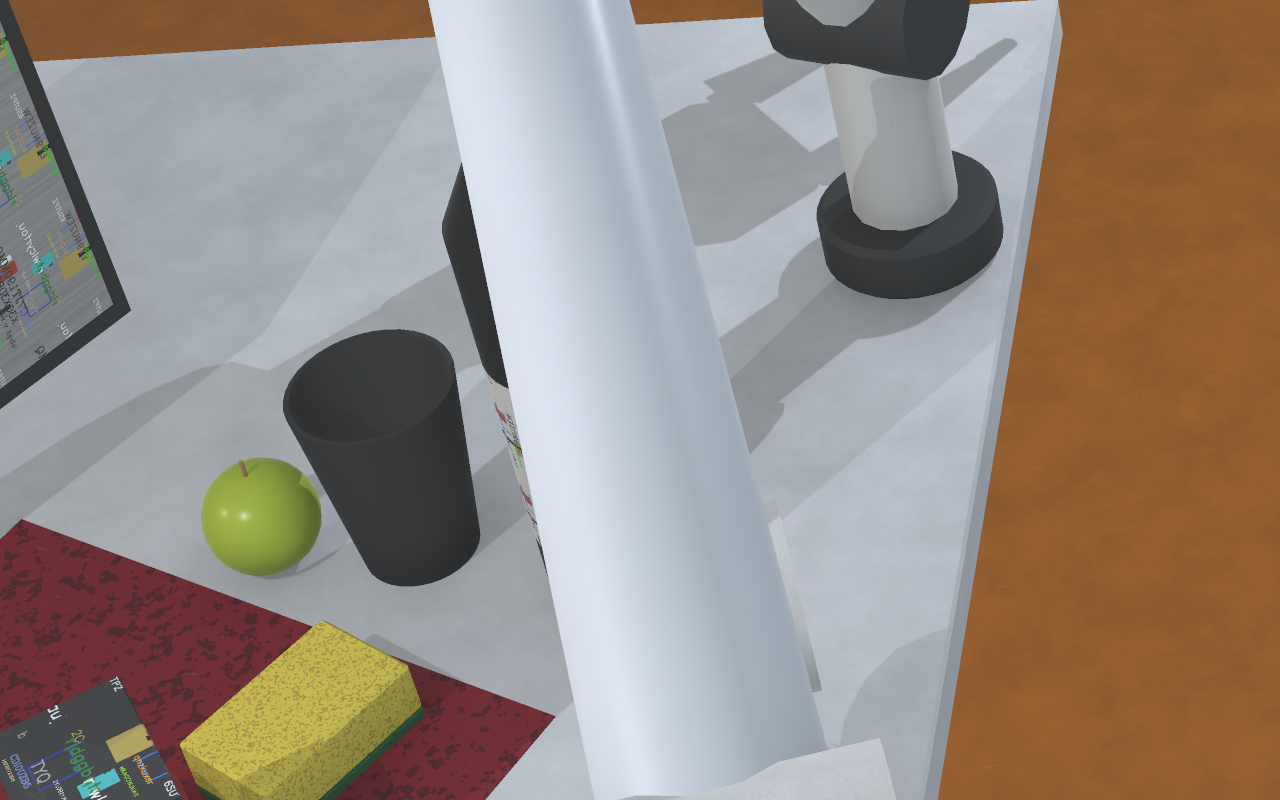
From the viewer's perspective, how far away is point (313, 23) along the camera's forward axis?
3.553 m

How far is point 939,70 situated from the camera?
5.524ft

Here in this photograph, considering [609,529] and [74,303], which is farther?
[74,303]

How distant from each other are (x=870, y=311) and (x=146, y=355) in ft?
1.424

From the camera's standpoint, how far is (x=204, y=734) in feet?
5.104

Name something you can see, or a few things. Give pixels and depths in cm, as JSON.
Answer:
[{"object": "cup", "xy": [399, 472], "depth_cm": 160.1}]

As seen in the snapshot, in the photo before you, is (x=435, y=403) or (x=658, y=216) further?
(x=435, y=403)

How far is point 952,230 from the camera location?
1.743 metres

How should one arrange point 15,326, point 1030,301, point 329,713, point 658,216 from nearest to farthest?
point 658,216
point 329,713
point 15,326
point 1030,301

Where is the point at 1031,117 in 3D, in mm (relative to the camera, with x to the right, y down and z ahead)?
(231, -167, 1867)

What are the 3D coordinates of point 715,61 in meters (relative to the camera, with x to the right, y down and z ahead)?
(0.047, -0.212, 1.979)

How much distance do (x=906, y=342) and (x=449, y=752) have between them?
1.177 ft

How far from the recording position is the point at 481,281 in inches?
58.18

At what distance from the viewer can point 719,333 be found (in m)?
1.772

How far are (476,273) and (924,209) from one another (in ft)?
1.176

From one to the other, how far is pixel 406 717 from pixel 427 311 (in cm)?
34.0

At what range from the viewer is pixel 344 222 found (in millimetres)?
1929

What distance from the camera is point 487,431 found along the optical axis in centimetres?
174.8
